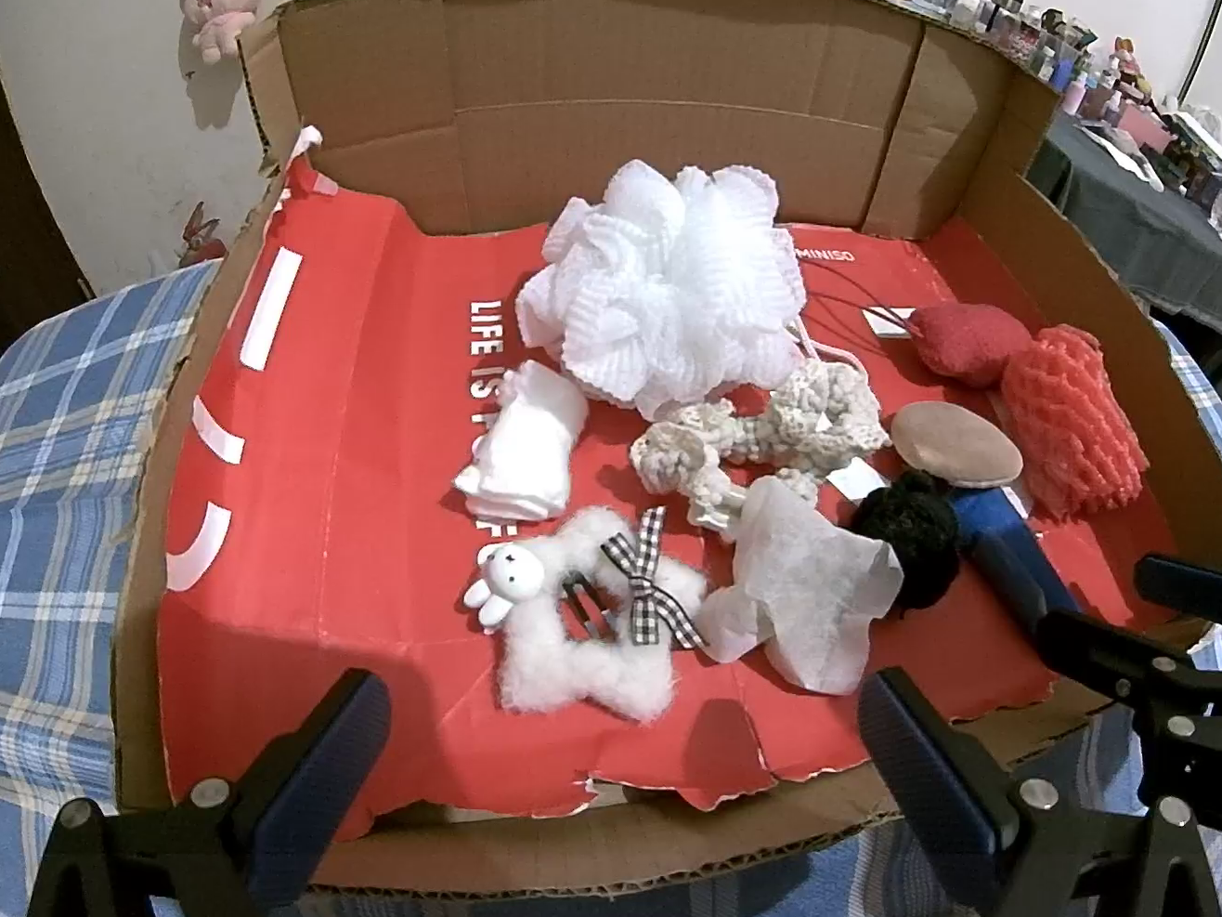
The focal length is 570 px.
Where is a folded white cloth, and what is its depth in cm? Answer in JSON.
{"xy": [523, 450], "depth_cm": 16.7}
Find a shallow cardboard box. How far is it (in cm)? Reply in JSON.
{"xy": [529, 115], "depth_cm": 20.0}
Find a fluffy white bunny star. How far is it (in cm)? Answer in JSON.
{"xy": [584, 617], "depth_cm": 15.2}
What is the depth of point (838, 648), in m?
0.14
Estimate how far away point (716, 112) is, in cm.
21.0
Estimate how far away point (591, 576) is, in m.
0.15
